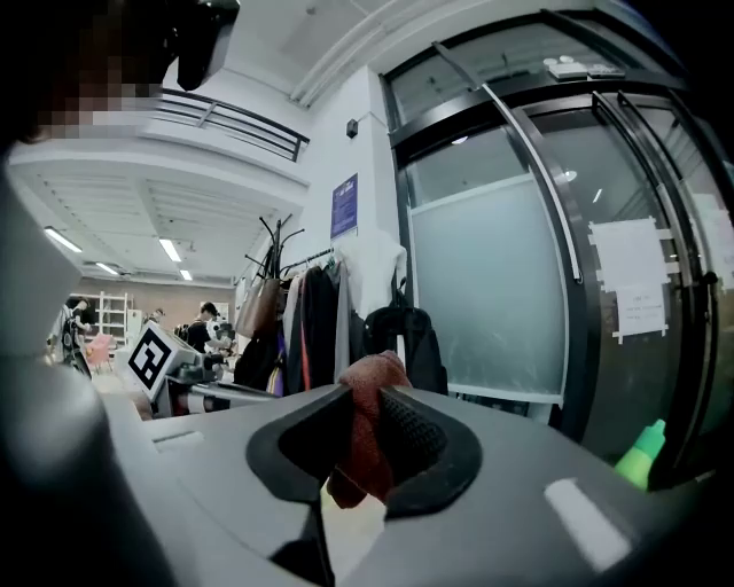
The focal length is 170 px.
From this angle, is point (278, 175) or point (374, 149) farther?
point (278, 175)

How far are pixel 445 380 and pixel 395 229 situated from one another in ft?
3.137

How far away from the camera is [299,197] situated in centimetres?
172.2

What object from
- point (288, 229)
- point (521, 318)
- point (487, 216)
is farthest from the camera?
point (288, 229)

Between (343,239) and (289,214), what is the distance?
4.355 ft

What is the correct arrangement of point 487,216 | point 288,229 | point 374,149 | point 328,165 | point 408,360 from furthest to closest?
point 288,229
point 328,165
point 374,149
point 487,216
point 408,360

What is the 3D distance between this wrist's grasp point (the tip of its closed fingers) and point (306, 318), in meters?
0.726

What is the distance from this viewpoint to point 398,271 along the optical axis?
2.391 ft

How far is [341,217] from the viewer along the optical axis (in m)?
1.206

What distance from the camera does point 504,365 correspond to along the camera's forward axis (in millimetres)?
769

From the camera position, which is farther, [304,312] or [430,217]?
[430,217]

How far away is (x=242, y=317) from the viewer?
2.696 feet

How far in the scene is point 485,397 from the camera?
87.0cm

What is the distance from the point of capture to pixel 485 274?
873 mm

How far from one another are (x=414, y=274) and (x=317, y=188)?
4.328 feet

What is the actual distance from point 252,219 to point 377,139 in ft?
7.180

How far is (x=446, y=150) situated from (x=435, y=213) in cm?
61.5

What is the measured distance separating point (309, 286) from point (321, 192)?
3.851ft

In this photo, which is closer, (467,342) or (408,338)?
(408,338)

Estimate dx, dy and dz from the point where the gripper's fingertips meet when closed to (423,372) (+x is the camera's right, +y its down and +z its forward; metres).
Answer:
(0.183, 0.176, 0.393)

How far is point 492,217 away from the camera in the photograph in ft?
2.758

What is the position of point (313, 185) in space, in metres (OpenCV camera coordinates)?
(-0.568, -1.212, 1.629)

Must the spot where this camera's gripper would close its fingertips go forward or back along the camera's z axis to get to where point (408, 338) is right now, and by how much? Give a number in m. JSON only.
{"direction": "forward", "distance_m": 0.480}

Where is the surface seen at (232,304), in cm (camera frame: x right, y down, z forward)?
(-468.4, 22.5, 517.4)

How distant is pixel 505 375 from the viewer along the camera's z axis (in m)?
0.755

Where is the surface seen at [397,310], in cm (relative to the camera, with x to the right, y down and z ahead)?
(12.0, 4.8, 67.1)

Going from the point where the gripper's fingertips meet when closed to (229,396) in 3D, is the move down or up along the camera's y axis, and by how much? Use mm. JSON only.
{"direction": "down", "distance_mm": 48}
